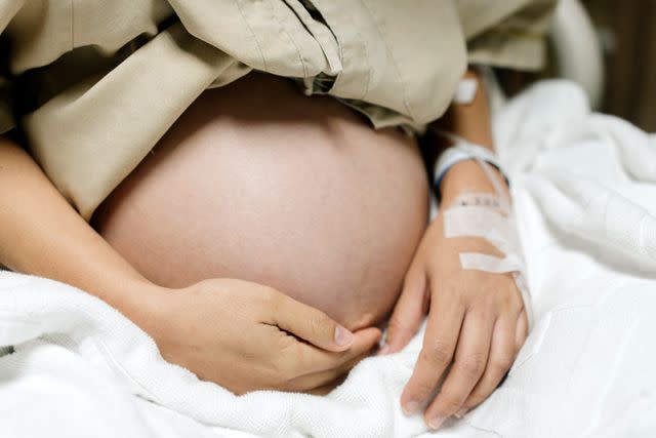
The white hospital wristband is approximately 0.9 inches in width.
The depth of the white hospital wristband is 40.6 inches.
